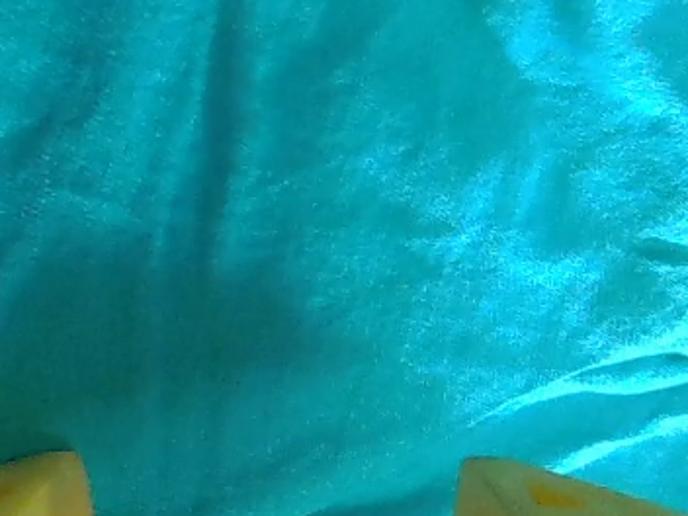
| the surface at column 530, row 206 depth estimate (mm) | 133 |
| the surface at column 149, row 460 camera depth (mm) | 95 |
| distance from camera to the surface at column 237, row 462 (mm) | 103 |
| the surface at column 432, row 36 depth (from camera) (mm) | 114 |
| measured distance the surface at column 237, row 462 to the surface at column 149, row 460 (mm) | 13 |
